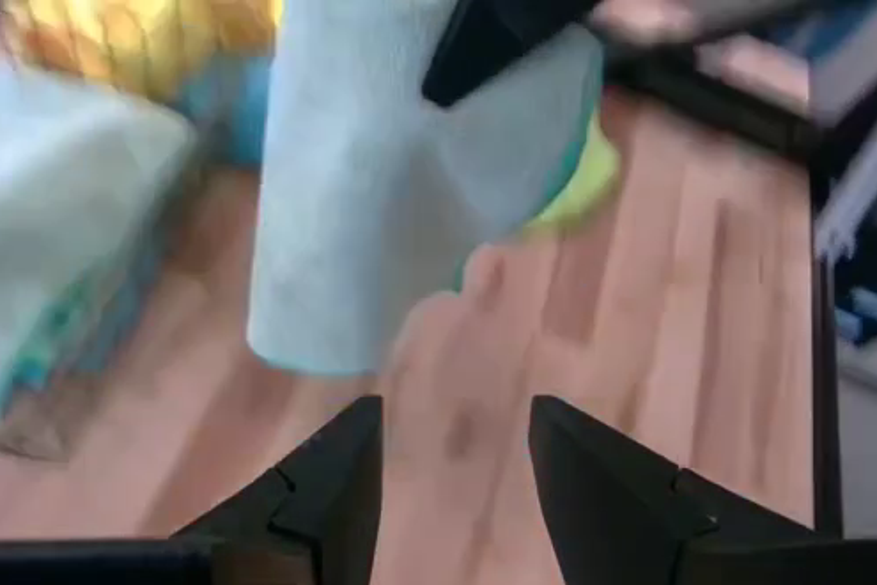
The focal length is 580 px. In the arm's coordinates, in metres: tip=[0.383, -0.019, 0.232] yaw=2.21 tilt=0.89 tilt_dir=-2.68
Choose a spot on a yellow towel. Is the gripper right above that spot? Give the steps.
Yellow towel: at (135, 45)
Where the gripper would land: (342, 574)
Offset right in the picture ≈ -0.171 m
Offset up in the picture ≈ 0.333 m
Picture right, in the arm's axes = (cos(yaw), sin(yaw)) = (cos(2.21), sin(2.21)) = (-0.597, 0.803)
Picture up, in the arm's axes = (-sin(yaw), cos(yaw)) = (-0.803, -0.597)
Move = offset right · picture right + offset up · picture up = -0.171 · (-0.597, 0.803) + 0.333 · (-0.803, -0.597) = (-0.165, -0.336) m
Goal = tip + move = (0.383, -0.019) + (-0.165, -0.336) = (0.218, -0.355) m
Length of the move = √((-0.165)² + (-0.336)²) = 0.374 m
Lined up (within 0.02 m)? 0.374 ≥ 0.02, so no
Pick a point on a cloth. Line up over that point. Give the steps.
Cloth: at (2, 195)
Where the gripper would land: (342, 574)
Offset right in the picture ≈ -0.206 m
Offset up in the picture ≈ 0.183 m
Picture right, in the arm's axes = (cos(yaw), sin(yaw)) = (cos(2.21), sin(2.21)) = (-0.597, 0.803)
Picture up, in the arm's axes = (-sin(yaw), cos(yaw)) = (-0.803, -0.597)
Move = offset right · picture right + offset up · picture up = -0.206 · (-0.597, 0.803) + 0.183 · (-0.803, -0.597) = (-0.024, -0.275) m
Goal = tip + move = (0.383, -0.019) + (-0.024, -0.275) = (0.359, -0.294) m
Length of the move = √((-0.024)² + (-0.275)²) = 0.276 m
Lined up to begin with (within 0.02 m)? 0.276 ≥ 0.02, so no
